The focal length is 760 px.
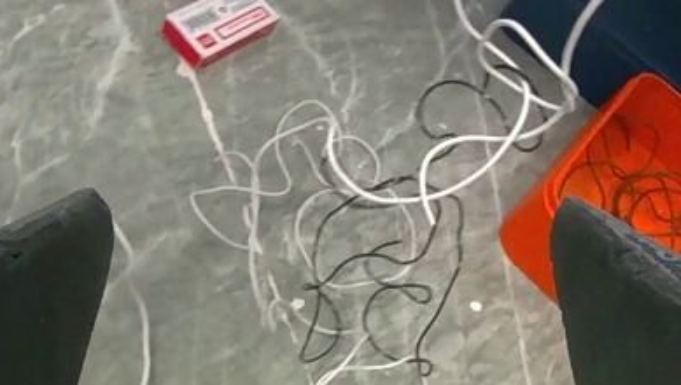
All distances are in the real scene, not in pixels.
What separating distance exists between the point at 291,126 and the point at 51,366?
1.162 ft

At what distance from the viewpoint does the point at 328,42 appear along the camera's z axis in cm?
52.1

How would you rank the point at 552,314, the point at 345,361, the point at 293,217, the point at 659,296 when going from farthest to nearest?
the point at 552,314 > the point at 293,217 > the point at 345,361 > the point at 659,296

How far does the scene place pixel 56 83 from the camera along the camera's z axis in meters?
0.426

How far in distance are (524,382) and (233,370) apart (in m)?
0.170

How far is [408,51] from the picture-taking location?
547 millimetres

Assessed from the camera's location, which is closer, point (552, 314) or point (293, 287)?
point (293, 287)

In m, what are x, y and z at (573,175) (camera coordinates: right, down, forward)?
(0.167, -0.013, 0.537)

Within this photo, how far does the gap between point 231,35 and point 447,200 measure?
0.173 meters

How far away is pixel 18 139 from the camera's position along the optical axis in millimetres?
401

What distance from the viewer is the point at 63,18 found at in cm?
44.9

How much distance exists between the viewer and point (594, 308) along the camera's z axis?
123 mm

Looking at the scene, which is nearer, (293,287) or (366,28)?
(293,287)

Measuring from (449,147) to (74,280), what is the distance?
40.1 centimetres

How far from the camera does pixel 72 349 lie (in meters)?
0.135

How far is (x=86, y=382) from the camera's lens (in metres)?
0.356

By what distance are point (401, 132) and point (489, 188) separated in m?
0.070

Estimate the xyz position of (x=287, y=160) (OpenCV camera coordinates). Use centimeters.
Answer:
(-3.1, -2.0, 45.8)

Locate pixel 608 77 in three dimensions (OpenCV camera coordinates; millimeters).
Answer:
(207, -89, 572)

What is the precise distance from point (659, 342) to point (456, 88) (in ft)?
1.511

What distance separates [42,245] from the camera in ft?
0.394

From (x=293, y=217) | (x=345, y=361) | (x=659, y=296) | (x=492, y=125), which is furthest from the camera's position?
(x=492, y=125)

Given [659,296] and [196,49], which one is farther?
[196,49]
